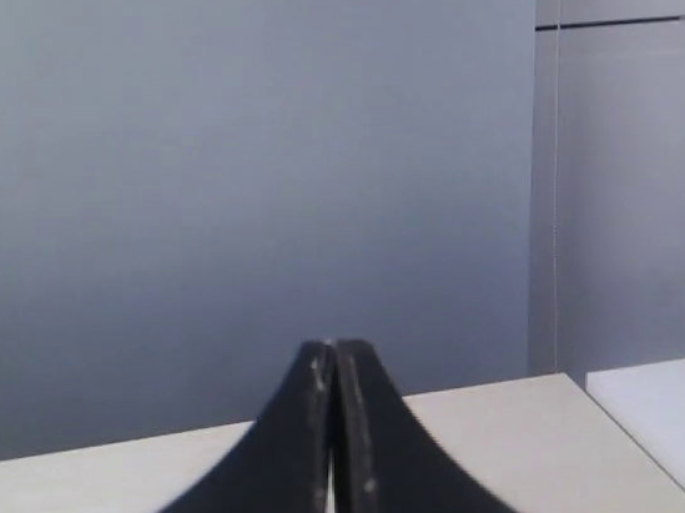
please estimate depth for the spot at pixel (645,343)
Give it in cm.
109.4 cm.

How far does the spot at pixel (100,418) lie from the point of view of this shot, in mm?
952 mm.

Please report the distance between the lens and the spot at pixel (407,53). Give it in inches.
33.9 in.

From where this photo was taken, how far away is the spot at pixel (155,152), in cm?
84.7 cm.

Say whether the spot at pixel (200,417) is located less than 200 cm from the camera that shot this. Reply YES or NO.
YES.

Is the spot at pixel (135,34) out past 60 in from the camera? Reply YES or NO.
NO.

